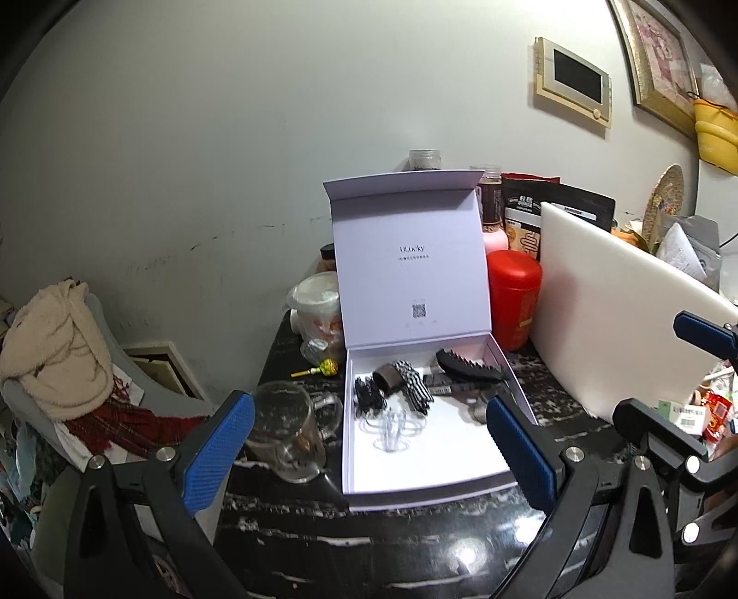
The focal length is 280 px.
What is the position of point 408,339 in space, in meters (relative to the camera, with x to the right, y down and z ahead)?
(0.060, 0.041, 0.415)

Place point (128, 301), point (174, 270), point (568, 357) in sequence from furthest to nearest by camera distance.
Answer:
point (128, 301) > point (174, 270) > point (568, 357)

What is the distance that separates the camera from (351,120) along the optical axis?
0.447m

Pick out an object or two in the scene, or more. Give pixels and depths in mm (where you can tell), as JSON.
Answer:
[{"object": "black toothed clip", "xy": [465, 366], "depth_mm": 359}, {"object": "lollipop", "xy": [323, 368], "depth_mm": 448}, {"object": "pale lilac gift box", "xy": [461, 486], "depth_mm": 241}, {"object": "red canister", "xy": [514, 299], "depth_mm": 384}, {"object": "glass mug", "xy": [288, 430]}, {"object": "black-and-white checked clip", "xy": [414, 384], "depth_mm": 370}]

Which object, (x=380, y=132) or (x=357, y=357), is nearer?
(x=357, y=357)

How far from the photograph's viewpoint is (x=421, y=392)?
14.07 inches

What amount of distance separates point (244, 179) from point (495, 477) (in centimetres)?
64.9

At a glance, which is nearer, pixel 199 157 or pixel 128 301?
pixel 199 157

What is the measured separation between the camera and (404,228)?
1.312 feet

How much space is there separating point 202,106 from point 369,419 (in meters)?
0.682

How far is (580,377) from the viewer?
321 mm

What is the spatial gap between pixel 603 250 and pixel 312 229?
1.707 ft

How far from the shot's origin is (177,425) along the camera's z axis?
65.9 centimetres

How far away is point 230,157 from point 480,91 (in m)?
0.524

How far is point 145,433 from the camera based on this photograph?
56.7cm

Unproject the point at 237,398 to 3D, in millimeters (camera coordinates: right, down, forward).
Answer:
(-51, 34, 99)

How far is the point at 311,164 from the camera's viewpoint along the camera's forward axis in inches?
19.42

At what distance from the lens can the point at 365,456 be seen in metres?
0.325
